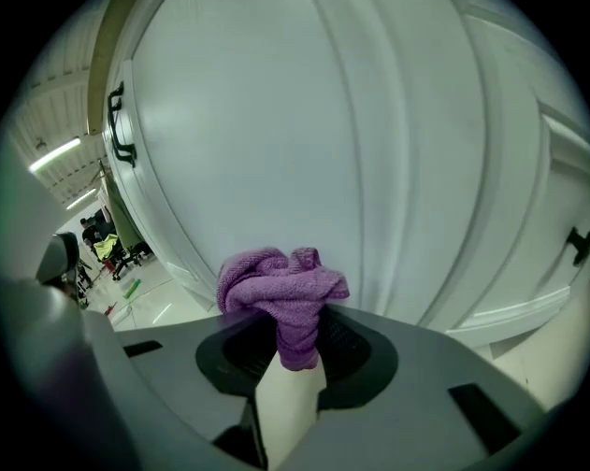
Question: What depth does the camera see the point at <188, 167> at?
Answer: About 3.4 in.

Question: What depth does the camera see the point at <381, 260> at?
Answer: About 2.7 in.

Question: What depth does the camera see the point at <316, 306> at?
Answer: About 3.2 in.

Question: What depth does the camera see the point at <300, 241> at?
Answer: About 3.3 in.

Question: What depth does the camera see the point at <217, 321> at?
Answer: About 2.6 in.

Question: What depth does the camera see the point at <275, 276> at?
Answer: About 3.5 in.

